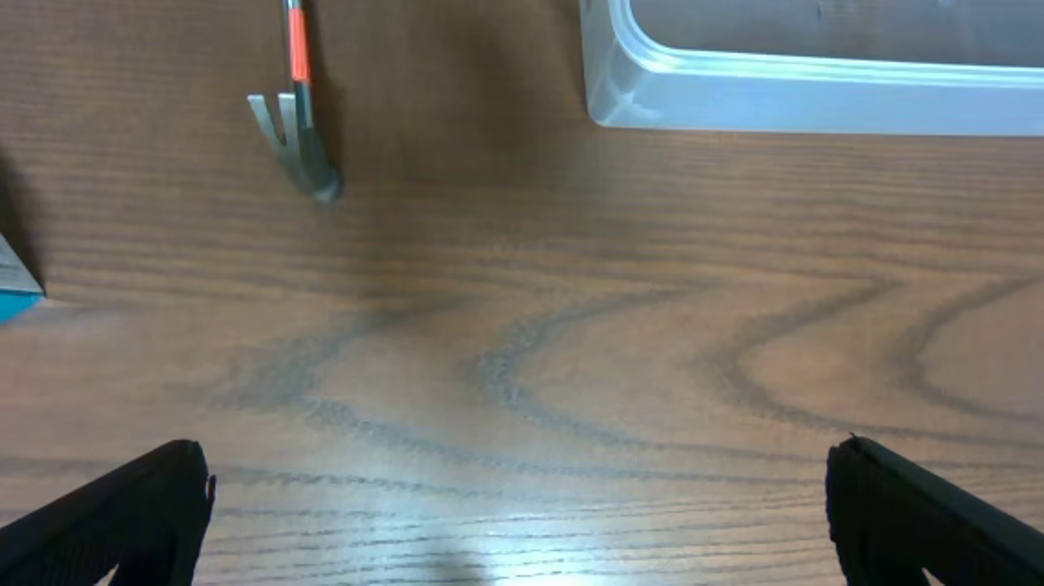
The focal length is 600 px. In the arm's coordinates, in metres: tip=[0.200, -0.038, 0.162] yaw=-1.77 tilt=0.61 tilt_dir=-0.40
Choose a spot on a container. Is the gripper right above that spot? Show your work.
Container: pixel (771, 30)
Going straight down, the gripper lands at: (478, 387)
Offset right in the image ≈ 0.148 m
Offset up in the image ≈ 0.183 m
Image right, in the arm's axes = (cos(yaw), sin(yaw)) = (cos(-1.77), sin(-1.77)) = (-0.198, -0.980)
Image up, in the arm's axes = (-sin(yaw), cos(yaw)) = (0.980, -0.198)
Move = offset right × image right + offset up × image up = 0.148 × (-0.198, -0.980) + 0.183 × (0.980, -0.198) = (0.150, -0.181) m
Goal = tip + move = (0.200, -0.038) + (0.150, -0.181) = (0.350, -0.219) m
Distance to move = √(0.150² + (-0.181)²) = 0.235 m
Lined up (within 0.02 m)? 0.235 ≥ 0.02, so no
